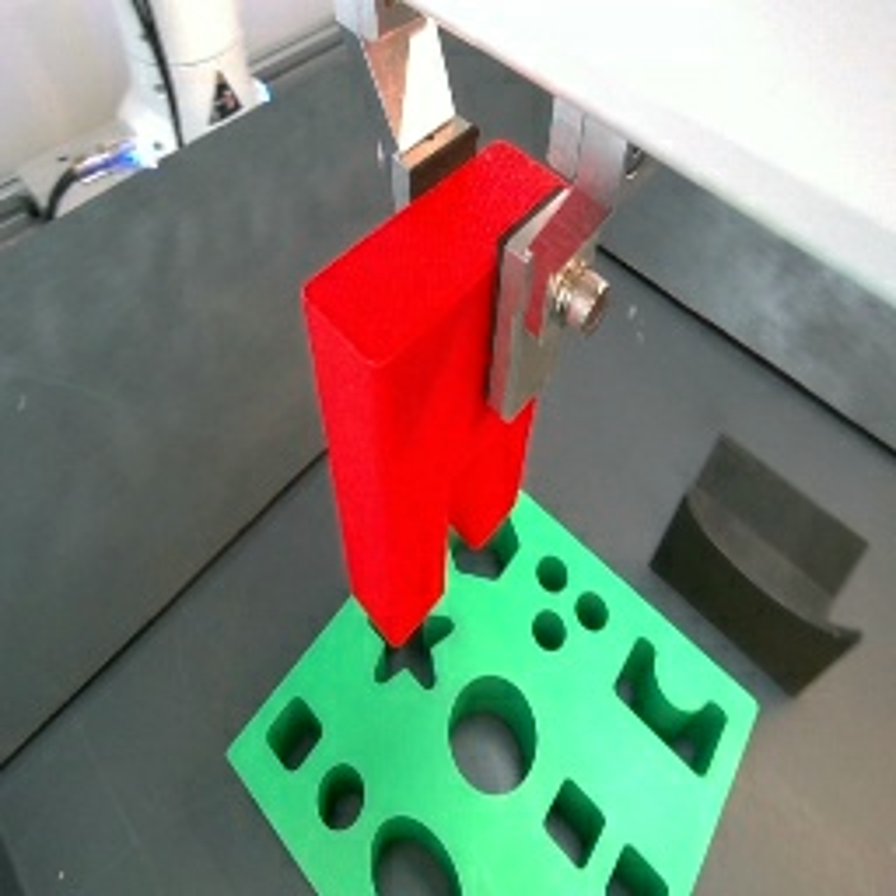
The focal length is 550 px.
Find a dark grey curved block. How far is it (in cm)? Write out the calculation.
Pixel: (761, 558)
Endpoints: (714, 621), (817, 507)
Span in pixels = sqrt((817 - 714)^2 + (621 - 507)^2) = 154 px
Actual span: about 11.0 cm
Distance = focal length * actual span / span in pixels = 550 * 11.0 / 154 = 39.3 cm
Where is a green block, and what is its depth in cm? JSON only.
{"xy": [684, 810], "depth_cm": 30.7}
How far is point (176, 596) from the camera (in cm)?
41.3
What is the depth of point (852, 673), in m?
0.396
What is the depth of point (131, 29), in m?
0.543
